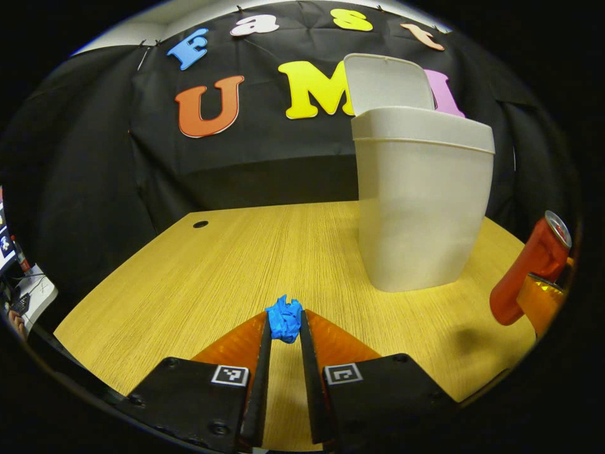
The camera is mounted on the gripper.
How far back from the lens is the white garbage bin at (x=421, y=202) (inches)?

Depth: 7.2 inches.

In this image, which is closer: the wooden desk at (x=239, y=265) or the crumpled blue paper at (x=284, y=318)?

That would be the crumpled blue paper.

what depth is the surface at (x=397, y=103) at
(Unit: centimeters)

26.1 centimeters.

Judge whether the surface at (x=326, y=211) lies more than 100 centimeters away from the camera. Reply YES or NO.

NO

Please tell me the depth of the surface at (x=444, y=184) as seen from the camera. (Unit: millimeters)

The camera is 169 millimeters from the surface at (x=444, y=184).

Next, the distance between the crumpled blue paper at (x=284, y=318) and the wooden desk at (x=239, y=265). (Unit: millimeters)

My estimate is 260 millimeters.

